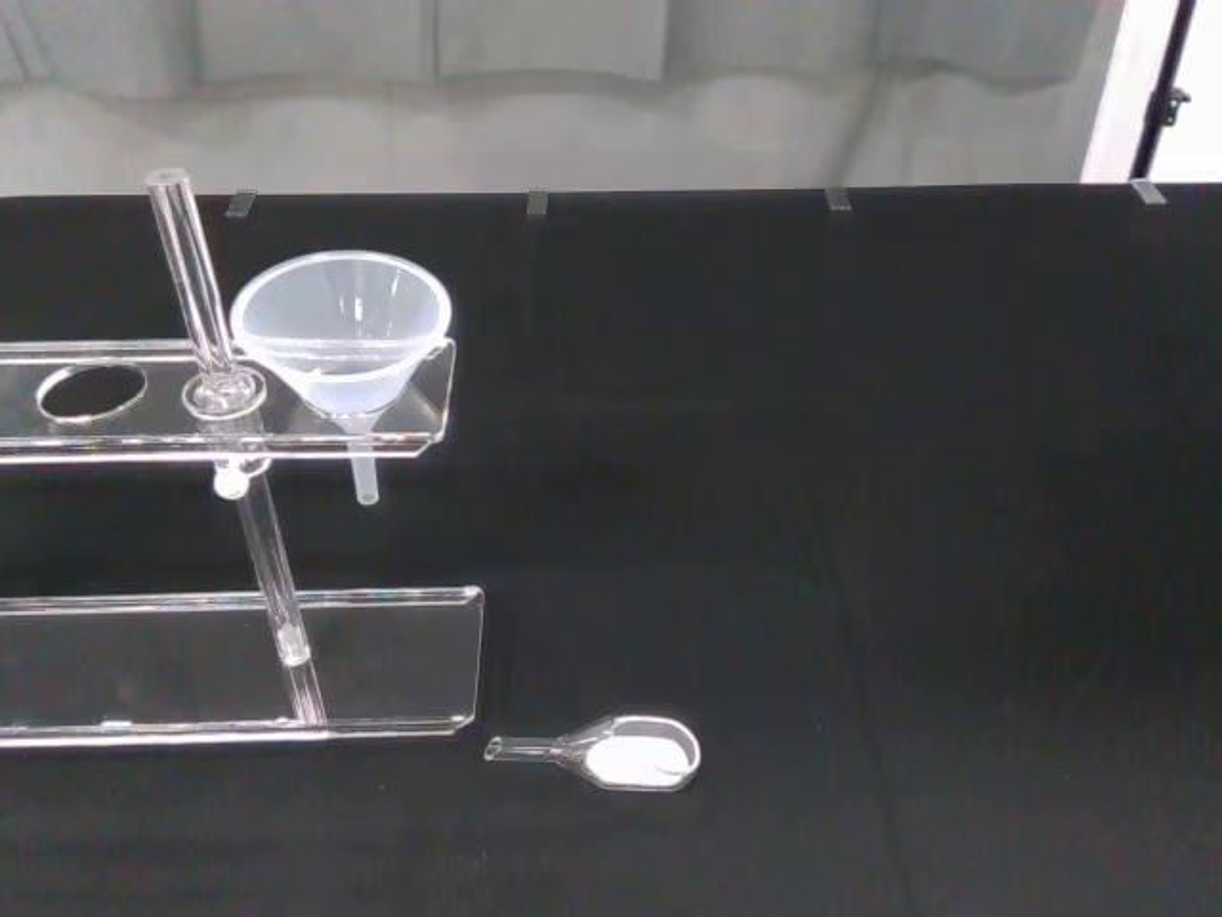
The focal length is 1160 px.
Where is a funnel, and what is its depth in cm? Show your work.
Pixel: (346, 335)
Edge pixels: (278, 266), (412, 373)
Size in pixels = √((412 - 278)² + (373 - 266)²) = 171 px
Real size ≈ 7.5 cm
Depth = focal length · real size / size in pixels = 1160 · 7.5 / 171 = 50.9 cm
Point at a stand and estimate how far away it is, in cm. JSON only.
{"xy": [113, 658], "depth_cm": 63.6}
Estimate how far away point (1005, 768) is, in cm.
58.6
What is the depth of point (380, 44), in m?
1.080
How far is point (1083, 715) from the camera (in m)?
0.611
